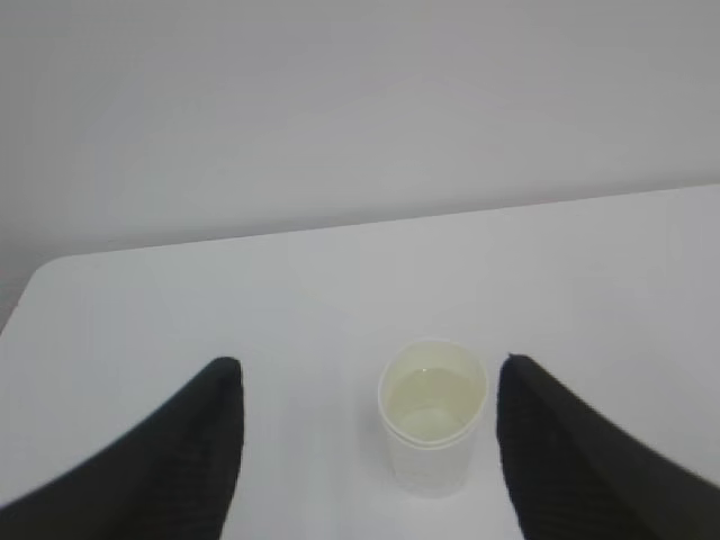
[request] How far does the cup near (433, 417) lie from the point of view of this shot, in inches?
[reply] Roughly 15.4 in.
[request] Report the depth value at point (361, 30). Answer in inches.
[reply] It's 19.5 in away.
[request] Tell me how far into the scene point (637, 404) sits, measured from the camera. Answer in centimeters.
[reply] Maybe 41.7 cm.
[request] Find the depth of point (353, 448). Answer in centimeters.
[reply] Its depth is about 40.4 cm.
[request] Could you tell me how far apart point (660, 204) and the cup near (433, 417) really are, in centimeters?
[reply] Straight line: 39.3 cm.
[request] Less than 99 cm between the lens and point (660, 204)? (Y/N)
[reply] Y.
